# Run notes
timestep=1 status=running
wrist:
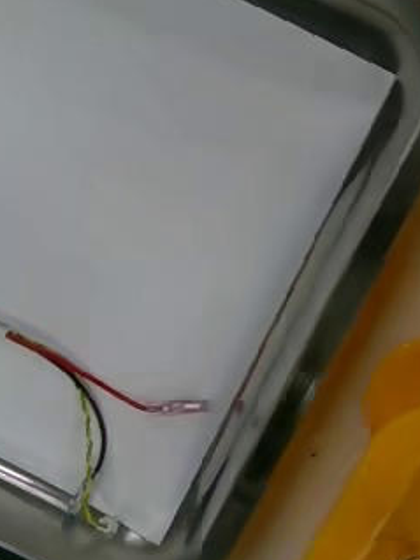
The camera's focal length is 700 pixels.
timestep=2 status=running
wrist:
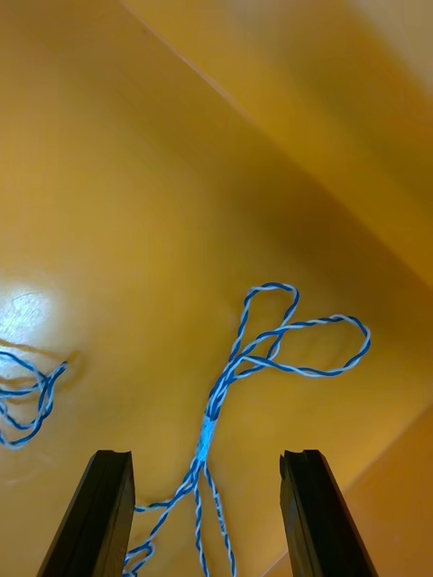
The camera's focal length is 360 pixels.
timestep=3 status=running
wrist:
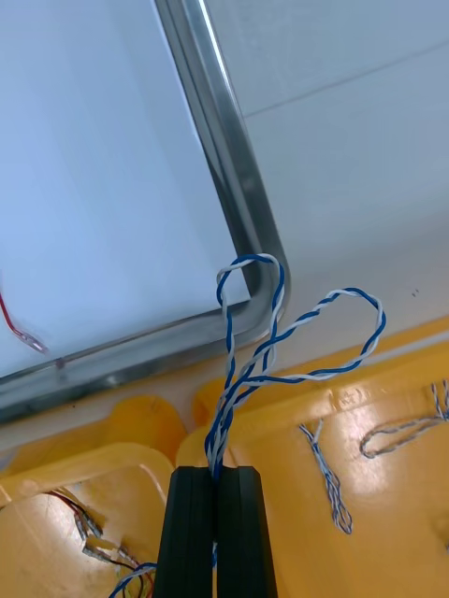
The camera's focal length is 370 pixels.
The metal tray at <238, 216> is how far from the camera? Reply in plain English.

The metal tray at <238, 216> sits about 22.1 centimetres away.

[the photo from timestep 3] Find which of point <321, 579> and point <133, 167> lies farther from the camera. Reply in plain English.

Point <321, 579> is the more distant one.

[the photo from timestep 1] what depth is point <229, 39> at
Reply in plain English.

Estimated at 23.2 centimetres.

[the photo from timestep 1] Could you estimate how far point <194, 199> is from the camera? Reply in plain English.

About 25.1 centimetres.

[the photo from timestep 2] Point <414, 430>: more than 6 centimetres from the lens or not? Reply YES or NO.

YES

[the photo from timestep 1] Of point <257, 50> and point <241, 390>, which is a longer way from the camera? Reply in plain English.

Point <241, 390> lies farther out.

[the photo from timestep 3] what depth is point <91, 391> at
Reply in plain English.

The depth is 22.7 centimetres.

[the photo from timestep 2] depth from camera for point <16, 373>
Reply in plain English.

It's 13.1 centimetres away.

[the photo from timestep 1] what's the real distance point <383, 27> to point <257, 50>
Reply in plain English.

Just about 4.5 centimetres.

